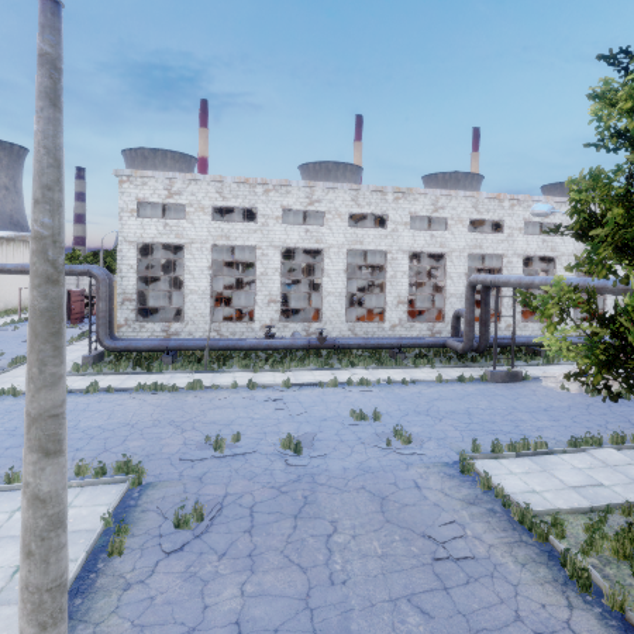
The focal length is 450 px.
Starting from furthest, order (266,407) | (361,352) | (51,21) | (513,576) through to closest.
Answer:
(361,352) > (266,407) > (513,576) > (51,21)

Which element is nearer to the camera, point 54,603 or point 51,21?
point 51,21

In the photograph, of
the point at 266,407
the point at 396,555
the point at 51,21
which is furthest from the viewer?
the point at 266,407

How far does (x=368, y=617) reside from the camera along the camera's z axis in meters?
7.46

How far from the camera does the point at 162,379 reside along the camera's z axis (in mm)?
22542

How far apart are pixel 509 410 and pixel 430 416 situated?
344 cm

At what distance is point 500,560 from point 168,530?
6.60 metres

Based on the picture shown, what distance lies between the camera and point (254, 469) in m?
12.7

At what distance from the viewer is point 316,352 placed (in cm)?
2746

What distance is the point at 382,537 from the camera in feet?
31.3

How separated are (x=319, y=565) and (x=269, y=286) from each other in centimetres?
2289

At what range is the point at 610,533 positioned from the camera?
375 inches

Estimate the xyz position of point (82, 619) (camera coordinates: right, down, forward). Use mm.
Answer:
(-3535, 4580, 7635)

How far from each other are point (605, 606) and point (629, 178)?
23.8 feet

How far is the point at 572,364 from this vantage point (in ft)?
87.4

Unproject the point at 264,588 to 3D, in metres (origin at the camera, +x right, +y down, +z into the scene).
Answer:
(-0.85, 4.57, 8.19)

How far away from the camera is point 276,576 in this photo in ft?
27.8

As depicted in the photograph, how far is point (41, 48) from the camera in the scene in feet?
17.5

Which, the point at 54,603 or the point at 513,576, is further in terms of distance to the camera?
the point at 513,576

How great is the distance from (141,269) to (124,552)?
27455mm

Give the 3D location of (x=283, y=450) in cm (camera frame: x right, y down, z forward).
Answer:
(-91, 392, 1398)

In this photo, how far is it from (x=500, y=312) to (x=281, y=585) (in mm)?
29018

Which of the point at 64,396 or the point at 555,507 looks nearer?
the point at 64,396
